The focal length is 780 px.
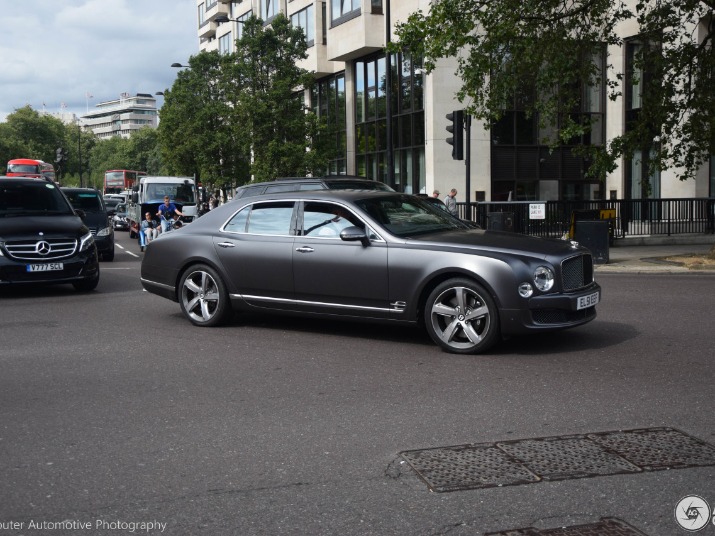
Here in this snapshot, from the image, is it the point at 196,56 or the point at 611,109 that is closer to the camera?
the point at 611,109

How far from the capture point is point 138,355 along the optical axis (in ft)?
24.2

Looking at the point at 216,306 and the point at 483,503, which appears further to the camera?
the point at 216,306

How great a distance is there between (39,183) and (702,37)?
921 inches

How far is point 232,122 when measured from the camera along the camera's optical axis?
35085mm

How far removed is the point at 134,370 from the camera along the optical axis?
22.0 ft

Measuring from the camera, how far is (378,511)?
3566 millimetres

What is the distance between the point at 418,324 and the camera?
748 centimetres

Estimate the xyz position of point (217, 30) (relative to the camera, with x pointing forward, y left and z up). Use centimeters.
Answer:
(6536, 1166, 1987)

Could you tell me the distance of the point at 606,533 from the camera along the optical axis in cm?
330

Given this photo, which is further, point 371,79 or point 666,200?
point 371,79

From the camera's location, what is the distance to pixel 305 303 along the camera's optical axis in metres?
8.13

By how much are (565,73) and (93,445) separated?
15801 millimetres

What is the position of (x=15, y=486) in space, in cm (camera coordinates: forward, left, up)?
(394, 172, -110)

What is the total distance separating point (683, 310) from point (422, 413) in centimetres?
583

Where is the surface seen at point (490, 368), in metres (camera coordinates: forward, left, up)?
(6.54, -1.12, -0.84)

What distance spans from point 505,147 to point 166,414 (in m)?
29.1

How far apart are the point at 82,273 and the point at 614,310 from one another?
26.3 ft

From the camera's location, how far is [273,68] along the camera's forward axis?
34.5 metres

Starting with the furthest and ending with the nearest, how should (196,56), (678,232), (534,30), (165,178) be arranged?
(196,56), (165,178), (678,232), (534,30)

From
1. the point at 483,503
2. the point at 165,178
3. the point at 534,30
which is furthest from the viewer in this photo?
the point at 165,178

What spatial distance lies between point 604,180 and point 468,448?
103 ft

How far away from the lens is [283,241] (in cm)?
834
